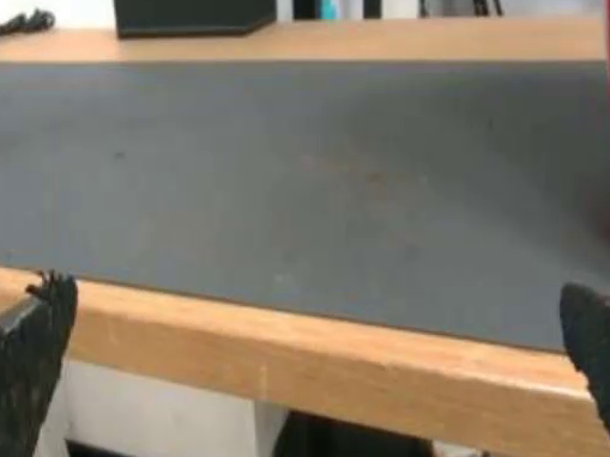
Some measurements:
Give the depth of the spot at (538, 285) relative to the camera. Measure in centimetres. roughly 25 centimetres
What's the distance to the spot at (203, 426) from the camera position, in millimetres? roughly 1221 millimetres
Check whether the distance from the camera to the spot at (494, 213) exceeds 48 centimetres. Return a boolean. false
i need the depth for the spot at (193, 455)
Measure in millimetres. roughly 1247 millimetres
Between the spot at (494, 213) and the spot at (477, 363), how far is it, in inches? roughly 4 inches
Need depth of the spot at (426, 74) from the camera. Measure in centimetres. roughly 54 centimetres
